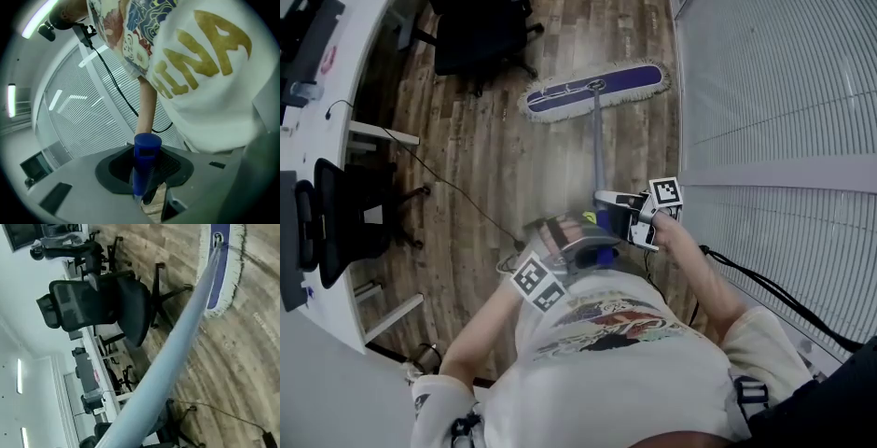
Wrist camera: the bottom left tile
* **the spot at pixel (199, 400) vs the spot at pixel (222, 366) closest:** spot at pixel (222, 366)
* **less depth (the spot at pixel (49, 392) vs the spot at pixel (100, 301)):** spot at pixel (100, 301)
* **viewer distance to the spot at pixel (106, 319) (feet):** 5
